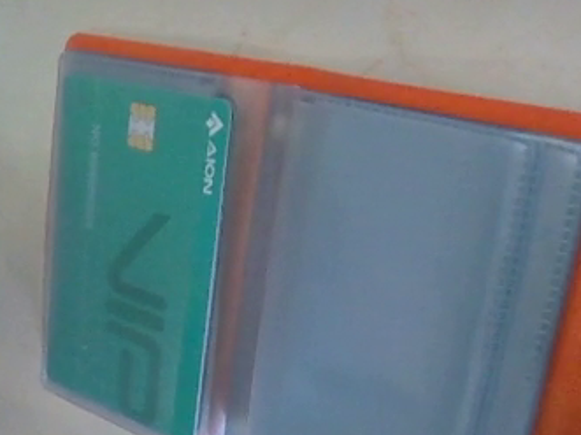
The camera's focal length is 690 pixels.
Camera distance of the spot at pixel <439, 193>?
13.8 cm

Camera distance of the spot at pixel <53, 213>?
18.7 cm

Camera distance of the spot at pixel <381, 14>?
14.5 cm

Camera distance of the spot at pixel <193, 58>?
16.9 cm

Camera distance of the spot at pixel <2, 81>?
20.7 cm

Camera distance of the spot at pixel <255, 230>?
16.3 cm

